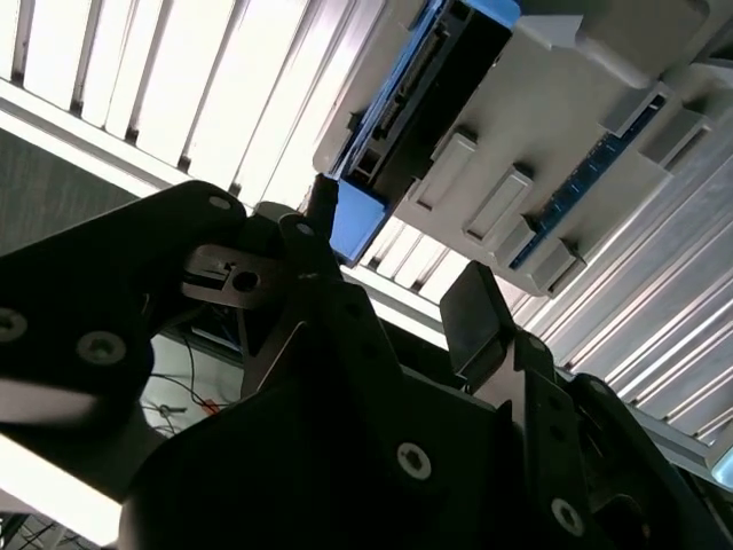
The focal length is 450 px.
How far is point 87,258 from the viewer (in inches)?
2.98

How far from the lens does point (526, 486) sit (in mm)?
70

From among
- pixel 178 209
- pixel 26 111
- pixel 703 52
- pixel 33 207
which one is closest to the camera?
pixel 178 209

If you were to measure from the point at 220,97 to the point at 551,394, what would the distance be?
28.9 cm

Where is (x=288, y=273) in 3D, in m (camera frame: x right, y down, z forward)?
(-0.017, 0.000, 0.101)

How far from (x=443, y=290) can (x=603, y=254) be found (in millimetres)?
123

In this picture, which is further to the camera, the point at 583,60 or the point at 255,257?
the point at 583,60

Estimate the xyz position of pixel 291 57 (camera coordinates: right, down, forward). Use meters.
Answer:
(-0.047, -0.137, 0.288)

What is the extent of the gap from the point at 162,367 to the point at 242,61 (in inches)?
51.06

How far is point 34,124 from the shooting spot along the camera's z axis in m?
0.322

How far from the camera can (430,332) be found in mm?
389

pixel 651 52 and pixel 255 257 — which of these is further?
pixel 651 52

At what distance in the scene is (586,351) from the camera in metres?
0.388

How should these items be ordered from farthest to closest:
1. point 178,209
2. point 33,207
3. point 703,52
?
point 33,207, point 703,52, point 178,209

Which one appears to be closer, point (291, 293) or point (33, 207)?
point (291, 293)

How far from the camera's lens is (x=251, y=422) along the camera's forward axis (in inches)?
2.63

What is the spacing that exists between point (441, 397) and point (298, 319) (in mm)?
32

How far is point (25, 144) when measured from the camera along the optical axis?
119.8 centimetres

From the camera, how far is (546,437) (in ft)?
0.265

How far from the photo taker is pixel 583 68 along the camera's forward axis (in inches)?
10.74

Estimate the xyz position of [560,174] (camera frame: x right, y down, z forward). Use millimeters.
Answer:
(132, -66, 306)

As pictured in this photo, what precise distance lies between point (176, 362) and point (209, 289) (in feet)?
4.637

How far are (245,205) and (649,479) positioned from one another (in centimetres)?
30.6
